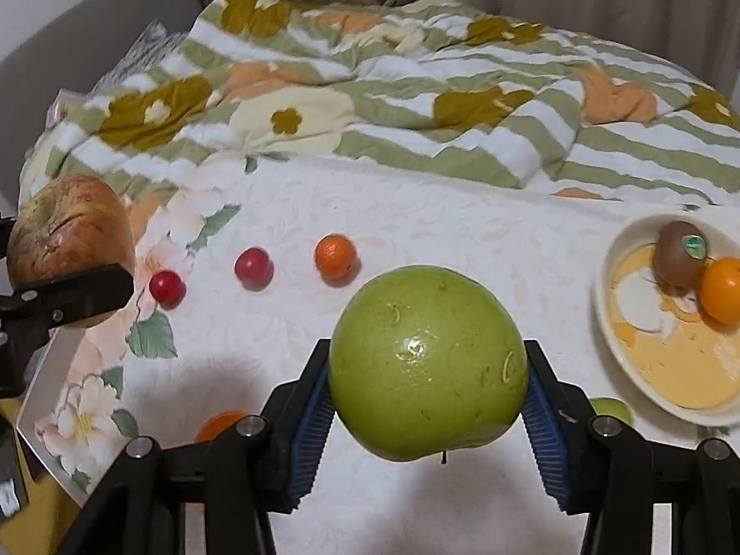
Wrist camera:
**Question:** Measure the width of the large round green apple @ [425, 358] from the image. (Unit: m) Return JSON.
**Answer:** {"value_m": 0.050}

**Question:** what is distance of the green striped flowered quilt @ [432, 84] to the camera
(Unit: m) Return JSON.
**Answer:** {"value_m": 0.787}

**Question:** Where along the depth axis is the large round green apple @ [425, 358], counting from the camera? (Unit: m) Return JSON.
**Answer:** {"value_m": 0.087}

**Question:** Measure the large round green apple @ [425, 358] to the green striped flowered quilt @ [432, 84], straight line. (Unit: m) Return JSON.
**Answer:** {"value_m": 0.797}

